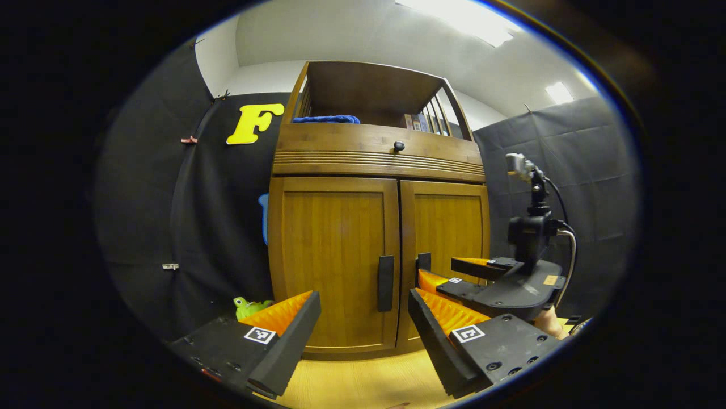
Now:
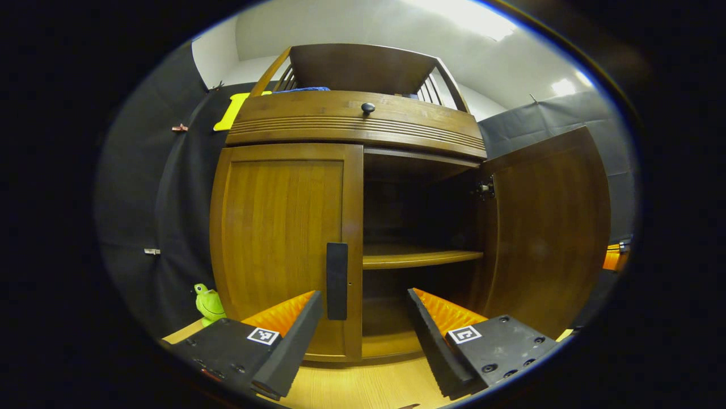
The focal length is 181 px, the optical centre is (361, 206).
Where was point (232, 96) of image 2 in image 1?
[242, 108]
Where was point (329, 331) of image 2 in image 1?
[373, 324]
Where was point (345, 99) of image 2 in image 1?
[377, 135]
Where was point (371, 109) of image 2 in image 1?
[401, 147]
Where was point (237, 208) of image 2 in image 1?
[296, 233]
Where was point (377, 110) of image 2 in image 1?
[405, 147]
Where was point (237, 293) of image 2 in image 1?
hidden
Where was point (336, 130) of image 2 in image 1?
[375, 166]
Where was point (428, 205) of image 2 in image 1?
hidden
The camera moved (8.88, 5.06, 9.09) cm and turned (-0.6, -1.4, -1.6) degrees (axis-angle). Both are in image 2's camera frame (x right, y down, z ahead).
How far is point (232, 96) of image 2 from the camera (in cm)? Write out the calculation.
Same point in image 1: (242, 108)
Lens distortion: too large to triangulate
Depth by eye ≈ 65.9 cm
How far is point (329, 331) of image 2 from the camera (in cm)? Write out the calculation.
Same point in image 1: (373, 324)
Lens distortion: too large to triangulate
Depth by eye ≈ 26.4 cm
